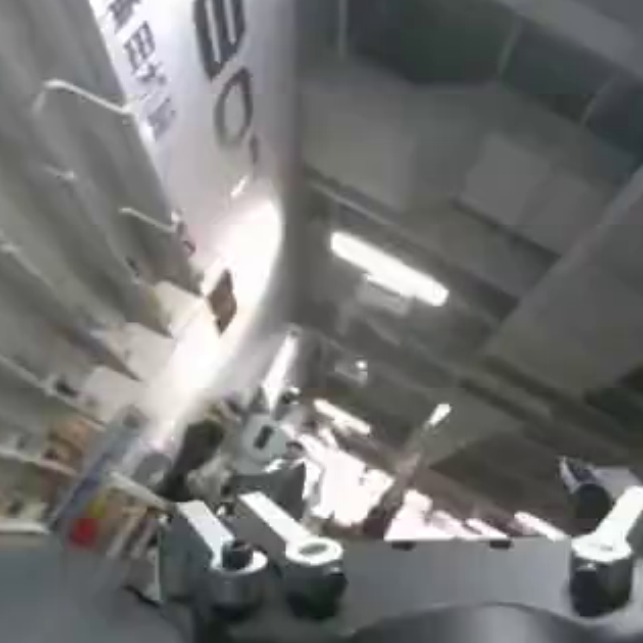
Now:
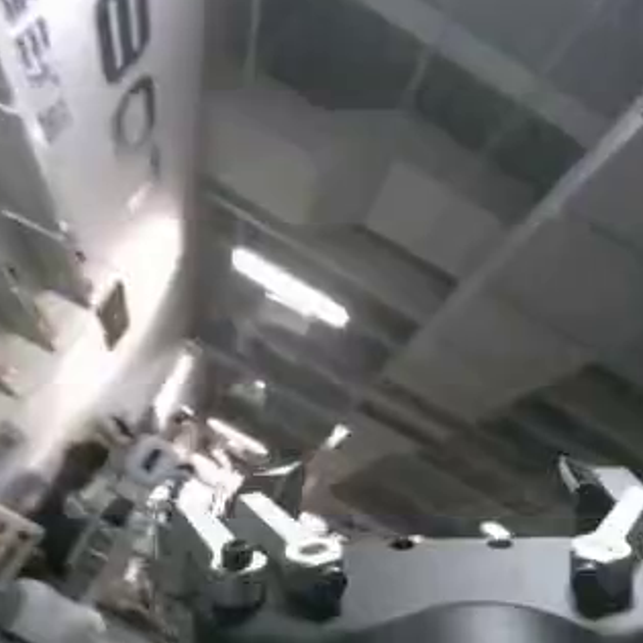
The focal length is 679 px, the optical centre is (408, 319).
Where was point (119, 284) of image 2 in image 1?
[227, 272]
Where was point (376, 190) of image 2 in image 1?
[471, 166]
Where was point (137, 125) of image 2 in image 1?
[237, 117]
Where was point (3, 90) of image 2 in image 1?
[116, 94]
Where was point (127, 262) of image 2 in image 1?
[233, 251]
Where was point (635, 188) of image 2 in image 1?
out of view
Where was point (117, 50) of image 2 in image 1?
[215, 46]
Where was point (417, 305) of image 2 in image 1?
[516, 280]
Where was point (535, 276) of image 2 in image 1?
[640, 244]
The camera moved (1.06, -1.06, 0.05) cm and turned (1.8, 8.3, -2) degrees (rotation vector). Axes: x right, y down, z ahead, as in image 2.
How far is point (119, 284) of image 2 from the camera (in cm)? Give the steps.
Match in image 1: (227, 272)
Lens distortion: small
Corrected for the turn = (227, 272) rotated by (-1.8, -8.3, 2) degrees = (119, 283)
Disparity in y = 283 − 284 = -1 px, too small to triangulate
Estimated depth ≈ 573.1 cm
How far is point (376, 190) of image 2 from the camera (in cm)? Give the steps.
Match in image 1: (471, 166)
Lens distortion: small
Corrected for the turn = (471, 166) rotated by (-1.8, -8.3, 2) degrees = (377, 189)
Disparity in x = 377 − 376 = 1 px, too small to triangulate
Estimated depth ≈ 534.6 cm
